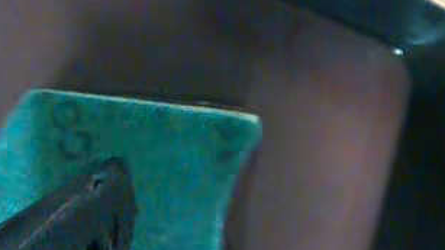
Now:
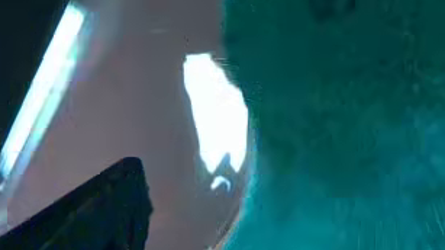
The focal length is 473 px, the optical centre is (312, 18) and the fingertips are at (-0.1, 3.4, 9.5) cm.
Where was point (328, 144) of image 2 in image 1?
out of view
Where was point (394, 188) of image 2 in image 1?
out of view
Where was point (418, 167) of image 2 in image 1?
out of view
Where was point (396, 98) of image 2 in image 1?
out of view
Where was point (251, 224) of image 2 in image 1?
out of view
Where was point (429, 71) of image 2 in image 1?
[171, 222]
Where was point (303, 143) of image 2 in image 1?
out of view
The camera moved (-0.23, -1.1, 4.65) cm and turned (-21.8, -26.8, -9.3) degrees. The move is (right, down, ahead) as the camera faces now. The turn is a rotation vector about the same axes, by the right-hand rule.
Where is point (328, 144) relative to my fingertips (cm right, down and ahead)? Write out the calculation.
Same point in image 1: out of view, so can't triangulate
Depth ≈ 11.3 cm
Right of the camera = (x - centre x) × depth / focal length = (328 - 312) × 11.3 / 473 = 0.4 cm
Down from the camera = (y - centre y) × depth / focal length = (144 - 18) × 11.3 / 473 = 3.0 cm
Offset = (right, down, depth) - fingertips = (0.4, 3.0, 11.3) - (-0.1, 3.4, 9.5) = (0.5, -0.4, 1.8) cm
Between the fingers? no
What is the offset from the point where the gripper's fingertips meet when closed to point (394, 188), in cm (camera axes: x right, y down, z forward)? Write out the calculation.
Same point in image 1: out of view, so can't triangulate
Depth ≈ 11.5 cm
Right of the camera = (x - centre x) × depth / focal length = (394 - 312) × 11.5 / 473 = 2.0 cm
Down from the camera = (y - centre y) × depth / focal length = (188 - 18) × 11.5 / 473 = 4.1 cm
Offset = (right, down, depth) - fingertips = (2.0, 4.1, 11.5) - (-0.1, 3.4, 9.5) = (2.1, 0.7, 2.0) cm
Between the fingers? maybe
